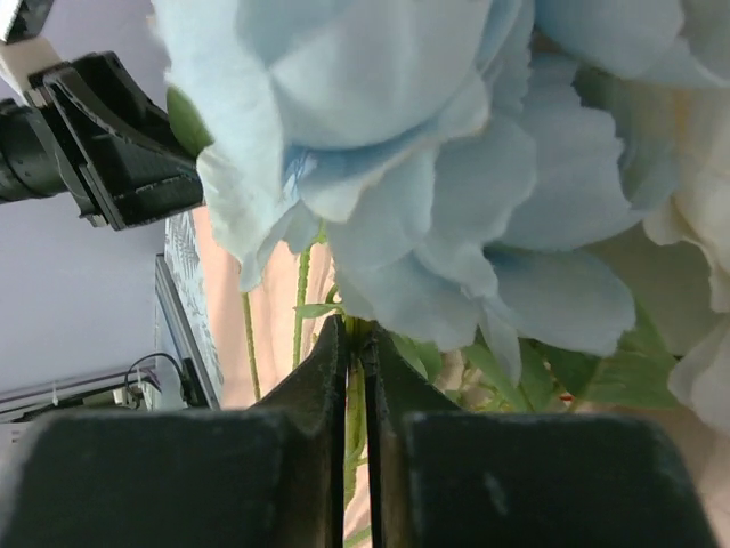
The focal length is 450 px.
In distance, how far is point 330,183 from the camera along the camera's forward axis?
0.295 feet

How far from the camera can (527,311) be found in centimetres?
10.3

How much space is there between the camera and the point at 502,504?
0.104ft

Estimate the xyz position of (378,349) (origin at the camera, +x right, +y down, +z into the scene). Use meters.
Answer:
(0.004, 0.019, 0.113)

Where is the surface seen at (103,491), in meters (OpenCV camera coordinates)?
(-0.018, 0.015, 0.030)

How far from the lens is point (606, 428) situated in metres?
0.033

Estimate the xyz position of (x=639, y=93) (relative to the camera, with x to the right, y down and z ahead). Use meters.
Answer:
(0.062, -0.041, 0.100)

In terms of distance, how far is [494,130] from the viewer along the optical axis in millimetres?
90

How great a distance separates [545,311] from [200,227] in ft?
1.542

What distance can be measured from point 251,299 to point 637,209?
1.120ft

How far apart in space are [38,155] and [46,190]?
0.026m

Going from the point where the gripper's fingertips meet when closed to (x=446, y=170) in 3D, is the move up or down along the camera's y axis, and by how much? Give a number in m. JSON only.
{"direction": "up", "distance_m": 0.039}

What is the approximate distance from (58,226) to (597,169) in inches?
29.16

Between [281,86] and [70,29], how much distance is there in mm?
578

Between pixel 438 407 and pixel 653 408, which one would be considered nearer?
pixel 438 407

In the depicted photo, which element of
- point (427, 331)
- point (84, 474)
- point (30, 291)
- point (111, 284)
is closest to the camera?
point (84, 474)

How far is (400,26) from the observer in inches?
2.95

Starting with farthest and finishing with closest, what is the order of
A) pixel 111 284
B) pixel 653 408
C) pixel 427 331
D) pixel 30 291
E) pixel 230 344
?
pixel 111 284
pixel 30 291
pixel 230 344
pixel 653 408
pixel 427 331

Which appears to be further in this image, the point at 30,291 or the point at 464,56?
the point at 30,291

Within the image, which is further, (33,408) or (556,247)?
(33,408)

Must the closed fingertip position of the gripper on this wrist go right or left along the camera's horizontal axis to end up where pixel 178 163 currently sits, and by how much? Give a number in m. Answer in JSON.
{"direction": "left", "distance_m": 0.120}

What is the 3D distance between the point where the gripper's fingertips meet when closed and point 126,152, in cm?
22.0

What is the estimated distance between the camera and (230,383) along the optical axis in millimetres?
493

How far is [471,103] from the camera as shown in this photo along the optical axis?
0.083 metres

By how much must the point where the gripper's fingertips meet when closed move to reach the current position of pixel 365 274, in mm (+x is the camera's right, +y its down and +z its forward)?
(3, -18, -51)

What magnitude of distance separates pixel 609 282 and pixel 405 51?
0.072 m

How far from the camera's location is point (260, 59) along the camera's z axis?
0.079 metres
